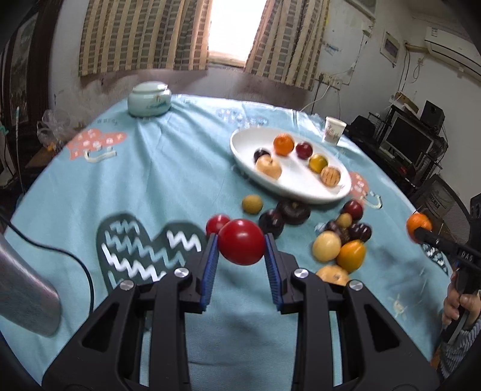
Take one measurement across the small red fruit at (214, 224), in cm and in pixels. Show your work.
True span ≈ 3.0 cm
Opposite edges: (206, 234), (224, 214)
Span in pixels = √((224 − 206)² + (234 − 214)²) = 27 px
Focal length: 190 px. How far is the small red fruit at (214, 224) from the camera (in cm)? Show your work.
Depth = focal length × true span / span in pixels = 190 × 3.0 / 27 = 21.1 cm
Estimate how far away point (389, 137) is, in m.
1.20
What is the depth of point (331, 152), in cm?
49.3
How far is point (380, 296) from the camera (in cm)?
17.1
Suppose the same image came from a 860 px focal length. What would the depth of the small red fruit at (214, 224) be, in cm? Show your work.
Depth = focal length × true span / span in pixels = 860 × 3.0 / 27 = 95.6 cm
